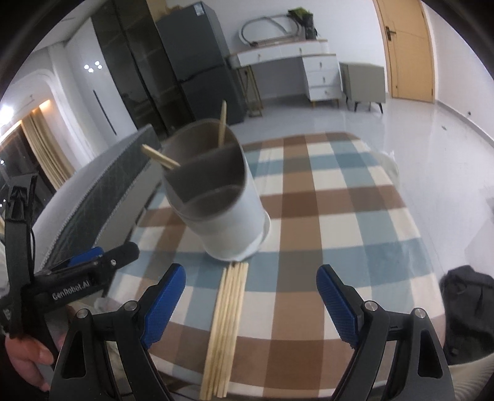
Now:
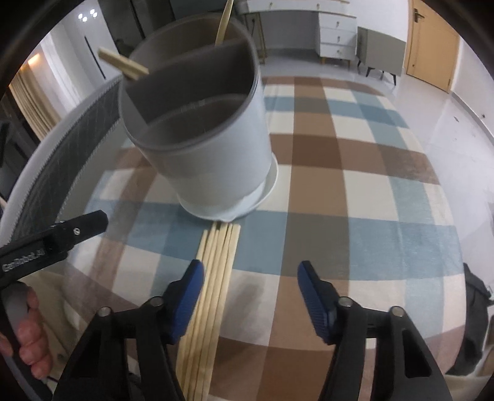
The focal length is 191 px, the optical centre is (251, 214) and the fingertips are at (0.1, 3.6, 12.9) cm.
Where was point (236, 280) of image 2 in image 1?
[247, 300]
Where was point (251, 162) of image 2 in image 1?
[250, 222]
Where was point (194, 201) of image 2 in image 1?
[216, 250]
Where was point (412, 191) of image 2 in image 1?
[377, 219]
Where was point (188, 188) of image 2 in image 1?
[212, 241]
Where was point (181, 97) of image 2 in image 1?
[203, 185]
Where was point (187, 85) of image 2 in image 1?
[206, 175]
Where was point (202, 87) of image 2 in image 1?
[215, 176]
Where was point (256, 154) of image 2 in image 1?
[254, 216]
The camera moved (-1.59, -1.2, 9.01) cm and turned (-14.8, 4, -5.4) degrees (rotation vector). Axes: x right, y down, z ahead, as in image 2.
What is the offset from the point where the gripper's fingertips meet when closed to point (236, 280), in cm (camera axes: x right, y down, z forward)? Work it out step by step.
In image 1: (247, 300)
Lens distortion: too large to triangulate
Estimated depth ≈ 15.8 cm
Right of the camera ≈ -1.3 cm
Down from the camera ≈ 5.8 cm
From the fingertips = (right, down, depth) - fingertips = (-1.3, 5.8, 15.8) - (0.1, 3.6, 12.9) = (-1.4, 2.2, 2.9) cm
Would the fingertips close on that exact spot? no
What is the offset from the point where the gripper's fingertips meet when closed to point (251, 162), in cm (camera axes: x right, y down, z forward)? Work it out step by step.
In image 1: (250, 222)
Lens distortion: small
With the camera's turn undone = (250, 222) rotated by (14.8, -4, 5.4) degrees = (238, 171)
Parallax in x = 238 - 251 = -13 px
Pixels from centre = 238 - 251 = -13 px
Depth = (focal length · move right - pixels from centre · move ahead) / parallax = (191 · (-1.59) - (-13) · 9.01) / (-13) = (-303.69 - (-117.13)) / (-13) = -186.56 / (-13) = 14.4 cm
Right of the camera = (x - centre x) · depth / focal length = (251 - 251) · 14.4 / 191 = 0.0 cm
Down from the camera = (y - centre y) · depth / focal length = (162 - 214) · 14.4 / 191 = -3.9 cm
From the fingertips = (right, down, depth) - fingertips = (0.0, -3.9, 14.4) - (0.1, 3.6, 12.9) = (-0.1, -7.5, 1.5) cm
Would the fingertips close on that exact spot? no
